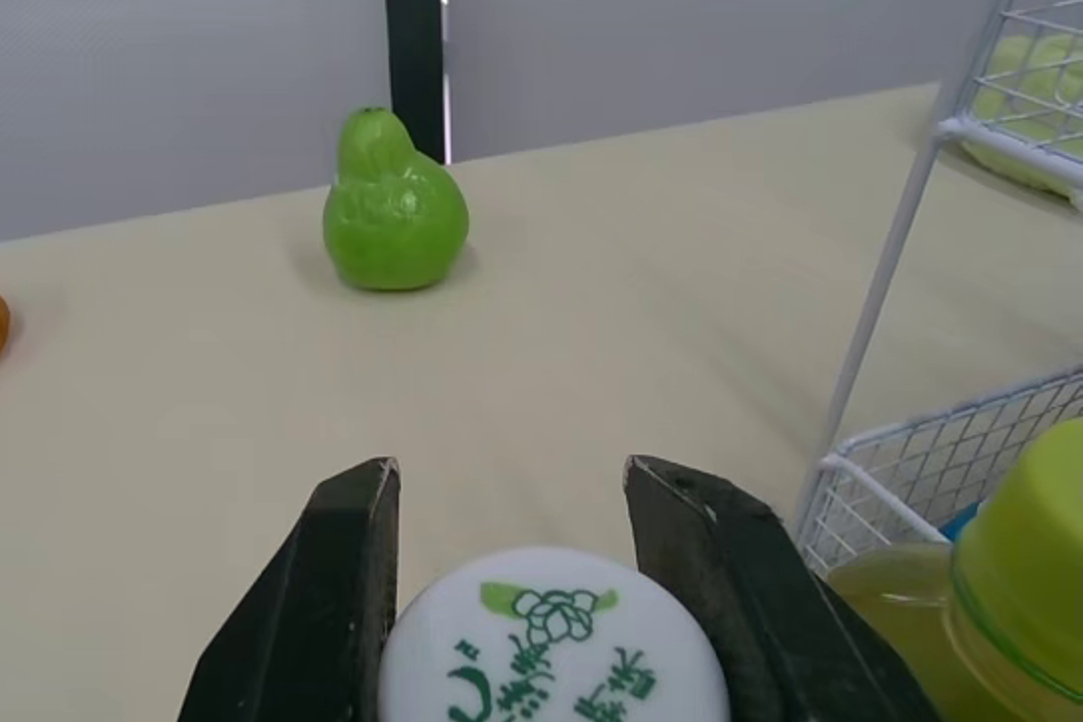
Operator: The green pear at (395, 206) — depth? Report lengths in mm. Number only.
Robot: 382
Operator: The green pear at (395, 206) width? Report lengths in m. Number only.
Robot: 0.07
